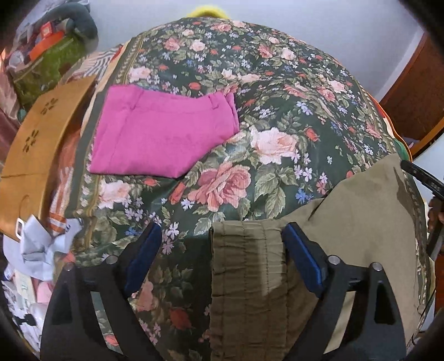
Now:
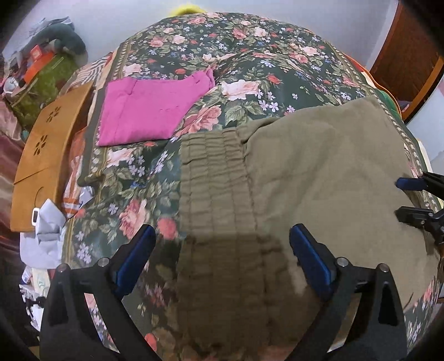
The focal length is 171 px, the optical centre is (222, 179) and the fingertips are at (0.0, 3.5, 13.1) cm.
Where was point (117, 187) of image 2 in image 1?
[110, 233]
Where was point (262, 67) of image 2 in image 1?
[299, 113]
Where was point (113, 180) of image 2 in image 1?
[105, 225]
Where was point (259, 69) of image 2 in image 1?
[295, 115]
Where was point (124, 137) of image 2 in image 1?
[121, 167]
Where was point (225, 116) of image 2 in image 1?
[255, 187]
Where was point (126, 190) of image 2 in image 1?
[122, 239]
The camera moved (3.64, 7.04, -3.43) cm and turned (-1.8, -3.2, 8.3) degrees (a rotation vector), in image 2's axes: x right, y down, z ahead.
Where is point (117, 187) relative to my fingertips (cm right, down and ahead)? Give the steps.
In image 1: (110, 233)
Lens distortion: too large to triangulate
Depth ≈ 22.1 cm
Right of the camera ≈ -15.8 cm
Down from the camera ≈ 1.3 cm
From the fingertips = (right, down, depth) − fingertips = (-15.8, 1.3, 22.1) − (0.0, 3.5, 13.1) = (-15.8, -2.2, 9.0) cm
Between the fingers? no
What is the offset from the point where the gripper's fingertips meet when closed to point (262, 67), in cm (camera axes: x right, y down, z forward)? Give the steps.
In image 1: (299, 113)
Lens distortion: significant, but it mostly cancels in the depth
With the camera's turn undone = (299, 113) rotated by (1.8, 3.2, -8.3) degrees = (301, 93)
Shift in x = 301 − 262 = 39 px
Pixels from centre = 301 − 222 = 79 px
Depth = (focal length × move right − pixels from centre × move ahead) / shift = (171 × 3.64 − 79 × (-3.43)) / 39 = (622.44 − (-270.97)) / 39 = 893.41 / 39 = 22.9 cm
Right of the camera ≈ 6.5 cm
Down from the camera ≈ -18.2 cm
From the fingertips = (right, down, depth) − fingertips = (6.5, -18.2, 22.9) − (0.0, 3.5, 13.1) = (6.5, -21.7, 9.8) cm
Between the fingers? no
